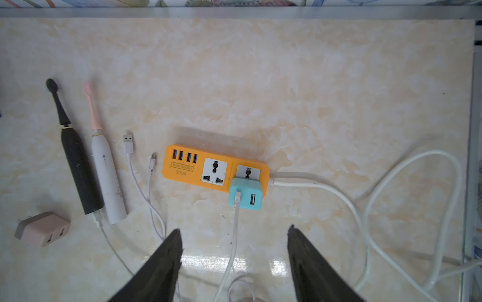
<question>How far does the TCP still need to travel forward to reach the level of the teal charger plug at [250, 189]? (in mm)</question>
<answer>About 93 millimetres along the axis.</answer>
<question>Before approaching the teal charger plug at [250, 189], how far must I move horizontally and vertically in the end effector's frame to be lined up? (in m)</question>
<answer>It's 0.016 metres right and 0.044 metres down.</answer>
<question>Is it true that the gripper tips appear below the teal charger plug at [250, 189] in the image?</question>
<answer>Yes.</answer>
